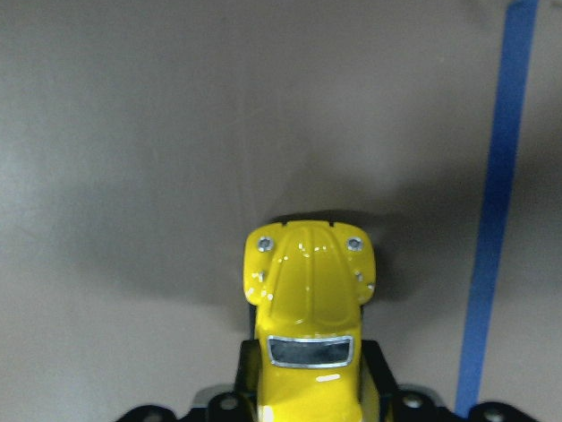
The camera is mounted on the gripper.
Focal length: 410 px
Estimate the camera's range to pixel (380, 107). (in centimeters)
Looks like 14.5 cm.
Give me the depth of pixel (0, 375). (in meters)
Roughly 0.186 m.
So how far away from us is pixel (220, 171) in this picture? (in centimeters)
Close to 15.3 cm.
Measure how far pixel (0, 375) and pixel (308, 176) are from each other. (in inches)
Just about 6.5 in.
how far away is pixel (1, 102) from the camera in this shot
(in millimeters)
Roughly 145 mm.
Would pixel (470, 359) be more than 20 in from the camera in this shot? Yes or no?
No
